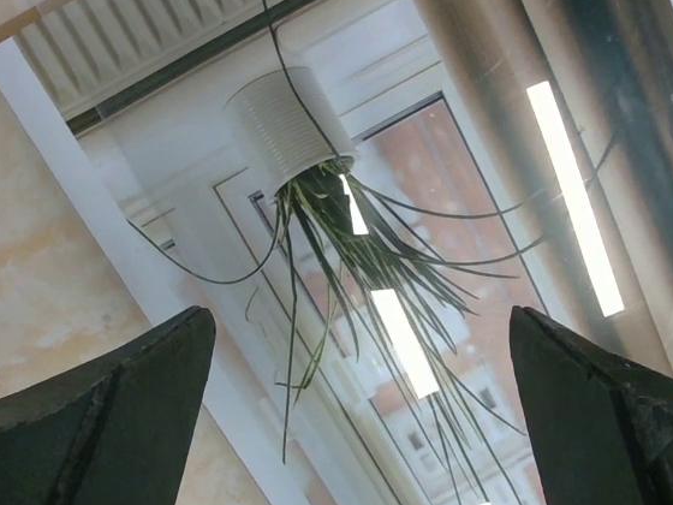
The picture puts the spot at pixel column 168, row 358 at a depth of 11.4 centimetres.
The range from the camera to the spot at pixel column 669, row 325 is 25.9 centimetres.
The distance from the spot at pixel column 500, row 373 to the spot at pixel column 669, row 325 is 9.2 centimetres.
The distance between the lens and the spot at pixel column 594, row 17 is 23.0 centimetres.
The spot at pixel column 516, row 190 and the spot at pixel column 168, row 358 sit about 18.6 centimetres from each other.
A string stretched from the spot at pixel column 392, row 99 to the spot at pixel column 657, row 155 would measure 13.3 centimetres.
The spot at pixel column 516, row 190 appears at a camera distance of 24.4 centimetres.
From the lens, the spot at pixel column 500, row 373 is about 26.0 centimetres away.
